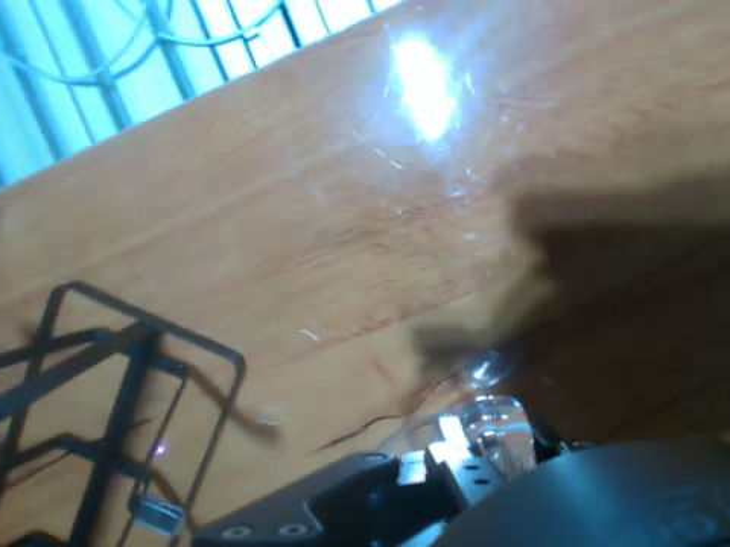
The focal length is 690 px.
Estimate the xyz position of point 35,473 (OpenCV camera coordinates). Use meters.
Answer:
(-0.216, 0.131, 0.456)

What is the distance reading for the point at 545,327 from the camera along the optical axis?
1.294 ft

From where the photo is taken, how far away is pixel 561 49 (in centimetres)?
36.8

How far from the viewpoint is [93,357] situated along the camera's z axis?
1.148ft

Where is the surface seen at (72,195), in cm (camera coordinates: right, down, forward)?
(-17.7, -4.7, 42.1)

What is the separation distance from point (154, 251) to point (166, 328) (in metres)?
0.05

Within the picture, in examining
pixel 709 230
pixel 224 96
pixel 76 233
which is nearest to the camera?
pixel 709 230

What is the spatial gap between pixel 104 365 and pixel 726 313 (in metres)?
0.37

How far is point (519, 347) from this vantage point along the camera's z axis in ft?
1.31

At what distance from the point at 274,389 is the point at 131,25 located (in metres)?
0.23

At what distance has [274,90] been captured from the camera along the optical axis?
0.39 meters

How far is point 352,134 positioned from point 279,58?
0.194 feet

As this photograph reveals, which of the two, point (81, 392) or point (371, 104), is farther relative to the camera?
point (81, 392)

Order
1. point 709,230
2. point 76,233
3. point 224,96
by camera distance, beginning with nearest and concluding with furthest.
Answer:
point 709,230 < point 224,96 < point 76,233

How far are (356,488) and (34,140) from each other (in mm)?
378

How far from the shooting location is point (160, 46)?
15.80 inches

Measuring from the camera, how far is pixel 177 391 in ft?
1.42

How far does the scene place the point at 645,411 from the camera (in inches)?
15.56

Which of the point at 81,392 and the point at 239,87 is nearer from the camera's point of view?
the point at 239,87

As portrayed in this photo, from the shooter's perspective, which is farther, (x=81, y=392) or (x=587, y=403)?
(x=81, y=392)

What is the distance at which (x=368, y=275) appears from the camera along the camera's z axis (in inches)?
15.87

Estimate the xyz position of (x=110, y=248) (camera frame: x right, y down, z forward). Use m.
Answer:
(-0.155, -0.015, 0.423)

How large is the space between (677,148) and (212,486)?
1.122 ft
